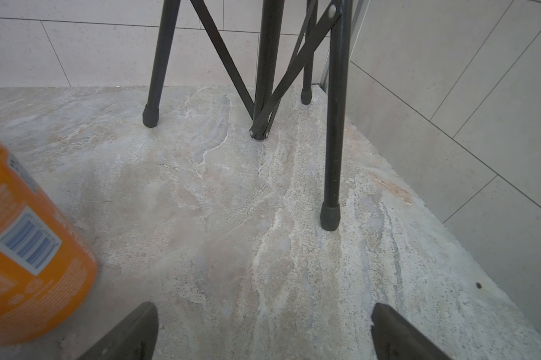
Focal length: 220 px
1. Find the gripper displacement, left-right and up-down in the camera view, that aligns it with the orange can seen at [14, 251]. Report lengths in centimetres. Use signs: + is right and up.
-11.8, 1.6
2. Forward distance along the gripper's axis, fingertips to the orange can seen at [14, 251]? Report lengths in centimetres.
1.7
